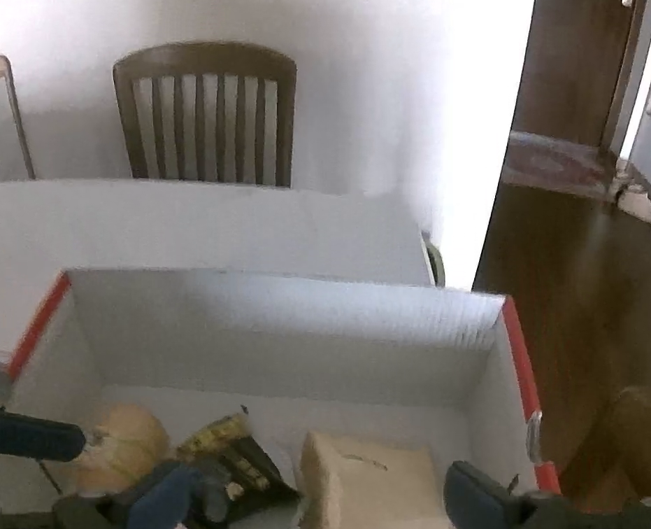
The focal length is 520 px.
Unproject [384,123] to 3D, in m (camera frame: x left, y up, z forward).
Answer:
(-0.140, 0.342, 1.221)

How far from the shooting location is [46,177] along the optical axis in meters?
1.353

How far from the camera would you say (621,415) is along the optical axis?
0.358 m

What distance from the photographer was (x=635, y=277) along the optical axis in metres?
1.819

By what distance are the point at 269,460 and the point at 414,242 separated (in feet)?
0.959

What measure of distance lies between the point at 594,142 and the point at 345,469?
307.0 centimetres

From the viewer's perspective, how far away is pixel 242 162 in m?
1.245

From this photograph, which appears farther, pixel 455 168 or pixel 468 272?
pixel 468 272

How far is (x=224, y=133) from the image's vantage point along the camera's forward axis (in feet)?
4.008

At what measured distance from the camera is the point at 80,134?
1.273m

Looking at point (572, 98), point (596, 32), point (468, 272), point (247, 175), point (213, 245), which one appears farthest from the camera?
point (572, 98)

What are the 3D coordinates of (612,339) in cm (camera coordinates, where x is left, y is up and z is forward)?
(-95.8, -21.6, 153.5)

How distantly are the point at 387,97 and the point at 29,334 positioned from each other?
1.064 metres

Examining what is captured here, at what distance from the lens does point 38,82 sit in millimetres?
1174

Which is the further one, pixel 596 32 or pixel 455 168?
pixel 596 32

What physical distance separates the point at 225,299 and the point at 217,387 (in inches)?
3.25

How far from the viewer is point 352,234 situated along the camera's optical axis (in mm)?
533

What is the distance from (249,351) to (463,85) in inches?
39.81

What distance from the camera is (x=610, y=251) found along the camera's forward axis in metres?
1.950

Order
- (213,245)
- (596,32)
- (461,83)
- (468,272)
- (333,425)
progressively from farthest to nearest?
1. (596,32)
2. (468,272)
3. (461,83)
4. (213,245)
5. (333,425)

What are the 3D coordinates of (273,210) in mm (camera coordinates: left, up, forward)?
(56, 58, 561)

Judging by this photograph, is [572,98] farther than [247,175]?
Yes

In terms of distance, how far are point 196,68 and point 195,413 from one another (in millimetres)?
975
